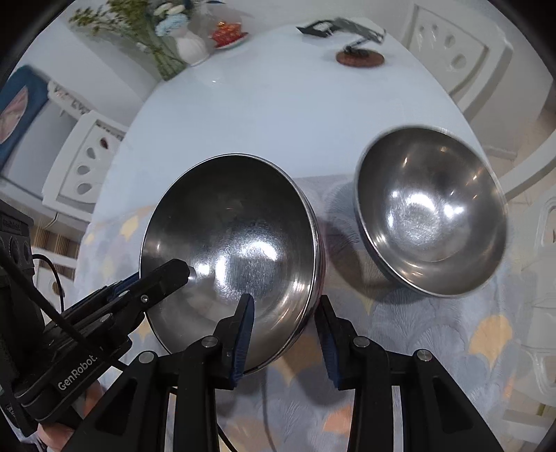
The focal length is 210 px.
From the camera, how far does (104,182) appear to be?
0.410 m

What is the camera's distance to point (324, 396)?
0.461 feet

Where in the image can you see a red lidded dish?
(228, 33)

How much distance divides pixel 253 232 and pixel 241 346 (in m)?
0.080

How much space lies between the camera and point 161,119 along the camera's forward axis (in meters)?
0.384

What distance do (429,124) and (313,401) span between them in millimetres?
323

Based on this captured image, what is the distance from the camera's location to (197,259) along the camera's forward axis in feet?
0.489

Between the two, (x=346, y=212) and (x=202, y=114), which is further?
(x=202, y=114)

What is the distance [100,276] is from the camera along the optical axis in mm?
279

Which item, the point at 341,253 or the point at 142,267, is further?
the point at 341,253

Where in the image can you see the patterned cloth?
[451,341]

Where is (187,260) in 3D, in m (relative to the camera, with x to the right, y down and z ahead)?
(-0.067, 0.010, 0.146)

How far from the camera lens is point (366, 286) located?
0.511 feet

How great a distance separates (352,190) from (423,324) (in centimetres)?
13.0

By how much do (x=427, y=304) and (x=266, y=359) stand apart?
12.9 cm

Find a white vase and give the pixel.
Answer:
[189,47]

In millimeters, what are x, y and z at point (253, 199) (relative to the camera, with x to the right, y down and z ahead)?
(-17, -30, 133)

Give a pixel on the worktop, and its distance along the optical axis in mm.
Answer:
[278,104], 262 mm

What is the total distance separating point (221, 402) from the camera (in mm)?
164

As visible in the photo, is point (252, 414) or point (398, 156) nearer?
point (398, 156)

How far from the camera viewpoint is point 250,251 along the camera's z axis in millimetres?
146
